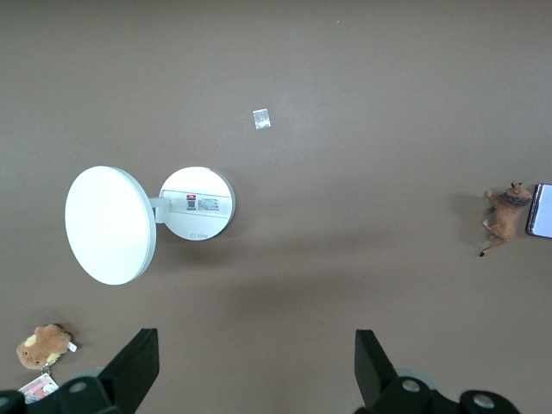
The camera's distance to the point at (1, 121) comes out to 55 centimeters.
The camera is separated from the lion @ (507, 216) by 51 centimeters.
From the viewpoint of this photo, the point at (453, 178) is 55 centimeters away.
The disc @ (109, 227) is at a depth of 32 centimeters.
